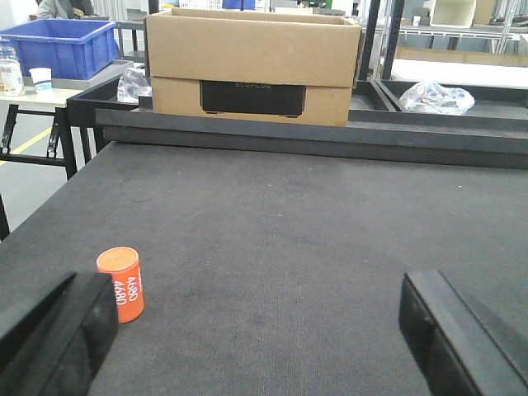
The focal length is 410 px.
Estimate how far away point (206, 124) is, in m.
0.94
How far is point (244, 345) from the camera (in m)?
0.45
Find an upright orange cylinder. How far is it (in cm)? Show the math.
Position in the image: (120, 283)
Opposite edges: (112, 248), (140, 314)
Size in the image = √((140 - 112)² + (314 - 248)²) = 72 px
Real size ≈ 8.4 cm
Depth = focal length · real size / size in the image = 410 · 8.4 / 72 = 47.8 cm
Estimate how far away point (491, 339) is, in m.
0.08
